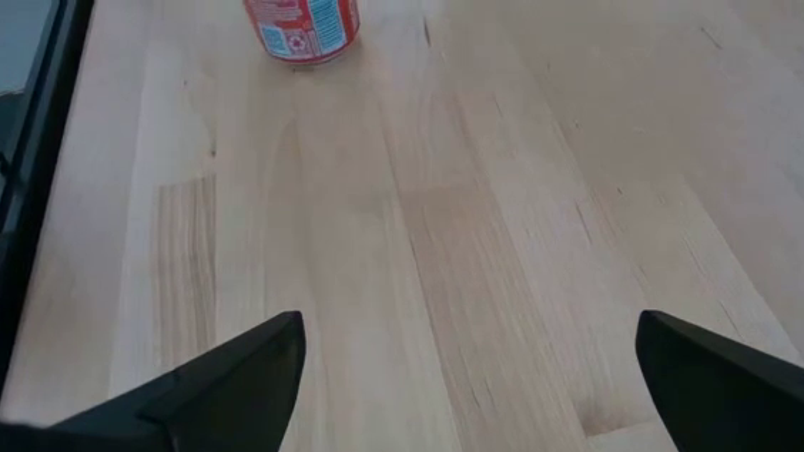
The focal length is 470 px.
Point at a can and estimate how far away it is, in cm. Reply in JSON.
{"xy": [305, 29], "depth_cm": 27.4}
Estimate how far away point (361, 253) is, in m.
0.225
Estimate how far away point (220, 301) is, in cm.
21.7
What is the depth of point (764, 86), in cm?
25.8
